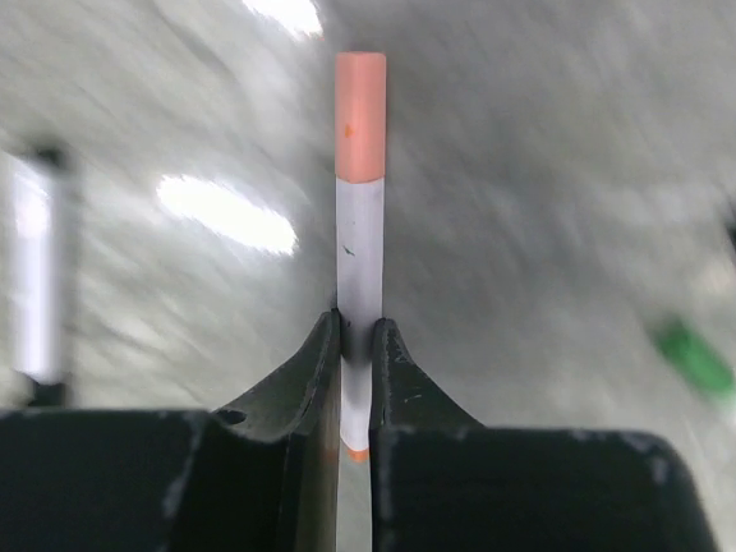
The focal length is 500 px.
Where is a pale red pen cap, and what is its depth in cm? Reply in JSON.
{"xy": [358, 70], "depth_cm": 11.1}
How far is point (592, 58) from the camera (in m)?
0.125
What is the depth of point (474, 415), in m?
0.173
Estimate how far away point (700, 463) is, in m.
0.186
